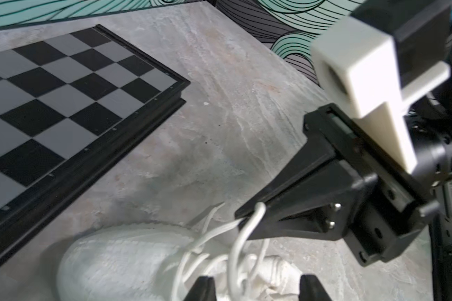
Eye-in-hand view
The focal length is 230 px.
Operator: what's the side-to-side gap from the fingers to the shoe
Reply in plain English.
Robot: The side offset from the fingertips to the shoe works out to 0.106 meters left.
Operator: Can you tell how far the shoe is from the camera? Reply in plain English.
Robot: From the look of it, the shoe is 0.197 meters from the camera.
